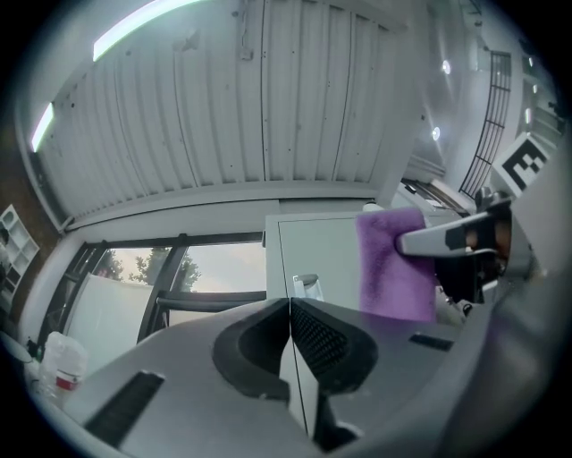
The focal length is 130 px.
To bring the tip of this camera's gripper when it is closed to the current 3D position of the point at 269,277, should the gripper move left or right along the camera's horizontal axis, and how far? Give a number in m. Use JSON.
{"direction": "left", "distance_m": 0.039}

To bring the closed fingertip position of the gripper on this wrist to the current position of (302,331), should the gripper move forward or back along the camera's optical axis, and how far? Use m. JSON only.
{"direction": "back", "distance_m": 0.024}

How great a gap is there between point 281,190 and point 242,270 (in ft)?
2.60

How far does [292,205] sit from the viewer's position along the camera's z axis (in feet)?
4.11

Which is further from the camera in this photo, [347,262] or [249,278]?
[249,278]

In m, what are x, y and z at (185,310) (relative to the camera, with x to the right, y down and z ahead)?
(-0.773, 0.611, 0.782)

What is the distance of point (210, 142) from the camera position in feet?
3.25

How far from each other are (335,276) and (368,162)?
1.57 m

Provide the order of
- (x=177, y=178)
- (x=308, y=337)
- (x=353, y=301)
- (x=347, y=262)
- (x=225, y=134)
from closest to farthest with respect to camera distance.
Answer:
1. (x=308, y=337)
2. (x=353, y=301)
3. (x=347, y=262)
4. (x=225, y=134)
5. (x=177, y=178)

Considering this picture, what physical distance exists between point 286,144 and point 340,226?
3.687ft

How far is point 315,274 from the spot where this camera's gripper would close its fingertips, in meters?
0.12

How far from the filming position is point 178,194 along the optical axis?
1.14m

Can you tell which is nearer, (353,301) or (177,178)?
(353,301)

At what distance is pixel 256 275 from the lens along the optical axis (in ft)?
3.47

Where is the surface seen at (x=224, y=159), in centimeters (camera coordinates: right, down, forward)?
(-60.5, -67.0, 113.7)

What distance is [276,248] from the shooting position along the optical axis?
266 millimetres

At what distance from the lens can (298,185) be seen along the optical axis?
127.6cm

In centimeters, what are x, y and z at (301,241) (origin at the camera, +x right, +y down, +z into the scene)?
(2.8, 2.4, 28.2)

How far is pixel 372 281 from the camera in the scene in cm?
13.3

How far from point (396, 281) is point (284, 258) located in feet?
0.59

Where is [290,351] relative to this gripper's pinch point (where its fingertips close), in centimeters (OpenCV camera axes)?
(-0.6, 10.3, 2.8)

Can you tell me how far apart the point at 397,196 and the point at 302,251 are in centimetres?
211.1

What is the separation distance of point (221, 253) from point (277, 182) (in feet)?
2.94

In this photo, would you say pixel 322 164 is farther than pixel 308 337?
Yes

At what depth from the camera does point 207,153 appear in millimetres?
1054

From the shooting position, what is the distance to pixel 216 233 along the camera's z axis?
133.7cm

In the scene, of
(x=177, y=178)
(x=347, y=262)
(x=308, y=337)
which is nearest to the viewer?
(x=308, y=337)
